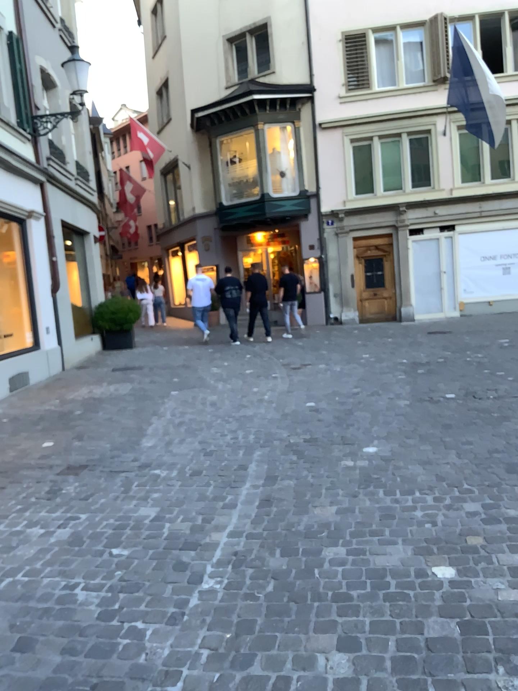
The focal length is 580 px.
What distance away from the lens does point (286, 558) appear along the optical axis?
2643 mm

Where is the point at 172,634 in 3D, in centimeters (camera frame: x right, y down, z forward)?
(-32, 111, 217)

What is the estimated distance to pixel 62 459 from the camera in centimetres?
445

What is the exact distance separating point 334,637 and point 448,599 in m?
0.48

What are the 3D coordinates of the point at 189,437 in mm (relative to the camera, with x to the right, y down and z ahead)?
(-582, 839, 4906)

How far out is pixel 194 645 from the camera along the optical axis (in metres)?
2.09

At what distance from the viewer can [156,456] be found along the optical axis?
4406mm

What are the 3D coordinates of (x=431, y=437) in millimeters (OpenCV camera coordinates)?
(1257, 718, 4199)

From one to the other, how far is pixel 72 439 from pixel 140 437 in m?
0.58

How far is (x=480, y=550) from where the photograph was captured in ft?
8.27

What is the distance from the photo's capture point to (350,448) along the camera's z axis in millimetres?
4199

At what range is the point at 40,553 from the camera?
9.54 feet

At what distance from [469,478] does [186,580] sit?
1750 millimetres

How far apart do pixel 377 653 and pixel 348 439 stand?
8.26 ft

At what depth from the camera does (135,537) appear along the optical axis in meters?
3.02

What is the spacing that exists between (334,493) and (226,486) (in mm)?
717

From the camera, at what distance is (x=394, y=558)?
2.53 metres
